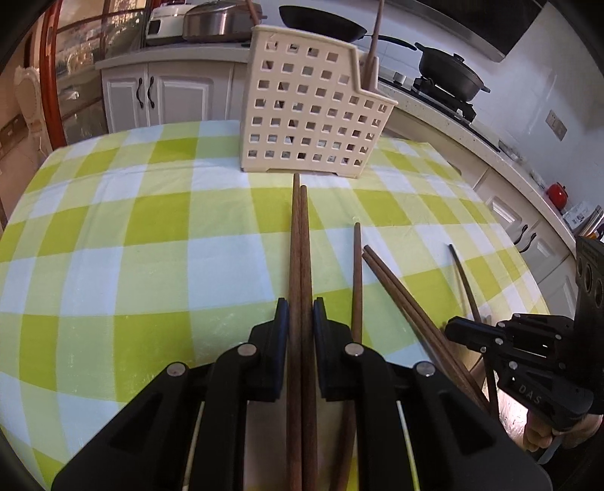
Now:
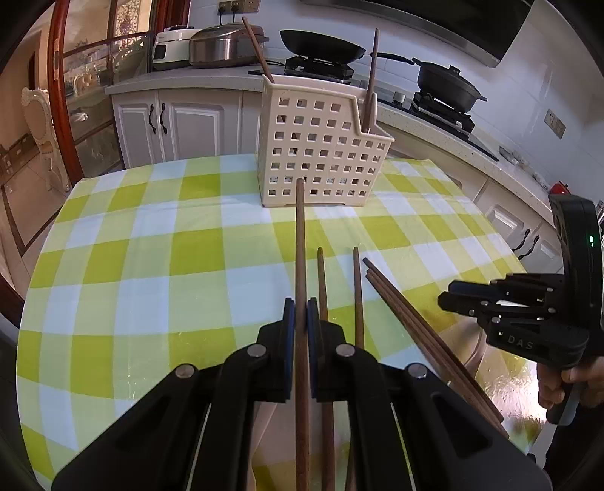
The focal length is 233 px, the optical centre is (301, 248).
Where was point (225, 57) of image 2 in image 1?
[220, 32]
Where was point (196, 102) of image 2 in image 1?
[185, 75]
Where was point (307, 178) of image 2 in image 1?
[294, 139]
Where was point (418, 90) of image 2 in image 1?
[419, 75]
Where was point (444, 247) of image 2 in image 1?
[447, 231]
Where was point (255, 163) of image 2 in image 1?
[238, 128]
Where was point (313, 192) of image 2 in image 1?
[301, 155]
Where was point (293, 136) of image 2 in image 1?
[280, 86]
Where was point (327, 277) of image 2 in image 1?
[313, 253]
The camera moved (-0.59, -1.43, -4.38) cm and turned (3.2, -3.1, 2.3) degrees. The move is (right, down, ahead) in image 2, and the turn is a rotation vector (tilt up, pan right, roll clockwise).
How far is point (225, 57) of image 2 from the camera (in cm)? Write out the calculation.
Same point in image 1: (220, 32)
Lens distortion: too large to triangulate
Depth by eye: about 64.5 cm
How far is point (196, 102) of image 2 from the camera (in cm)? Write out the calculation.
Same point in image 1: (185, 75)
Lens distortion: too large to triangulate
Depth by eye: about 59.7 cm
